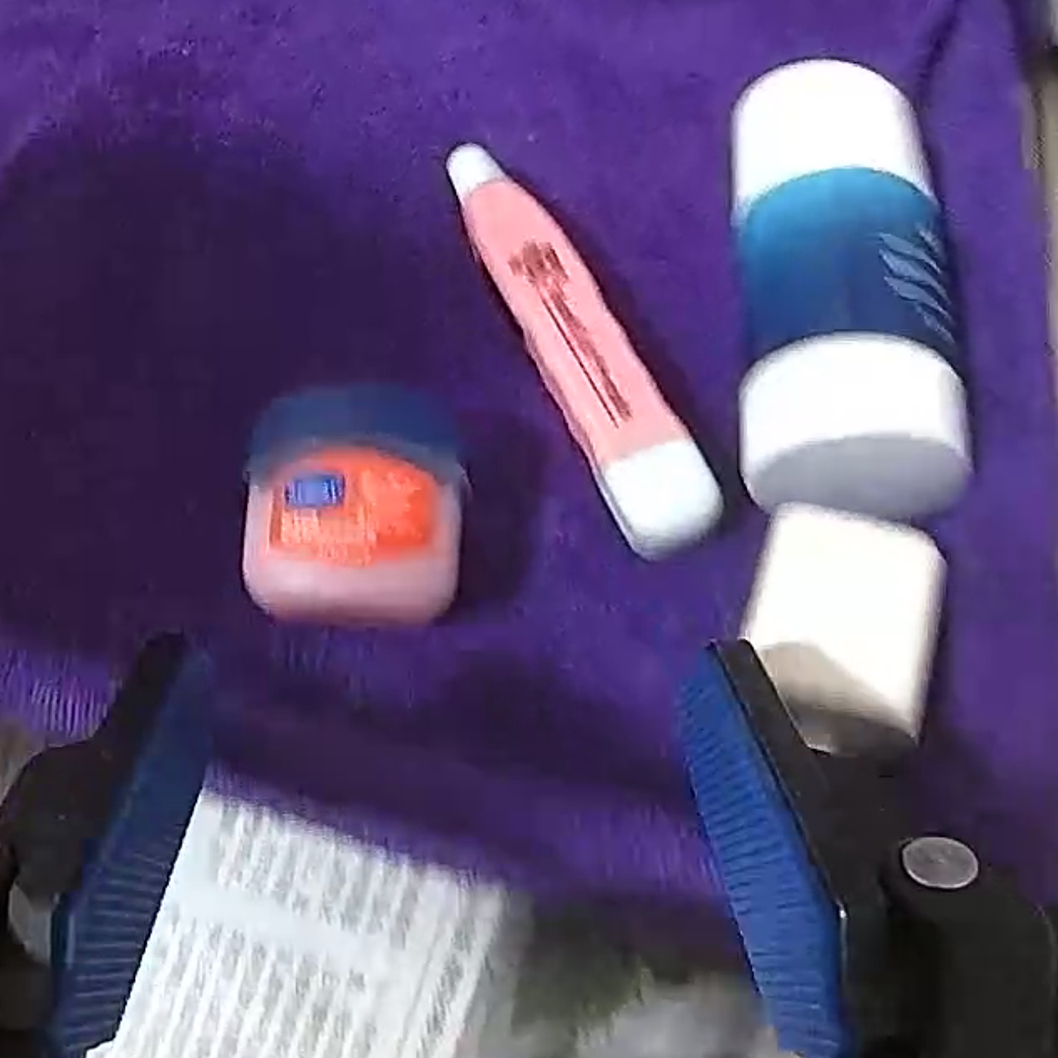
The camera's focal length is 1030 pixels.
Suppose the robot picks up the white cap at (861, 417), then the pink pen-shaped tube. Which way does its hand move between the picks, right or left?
left
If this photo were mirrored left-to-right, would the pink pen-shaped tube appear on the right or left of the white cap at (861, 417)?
right
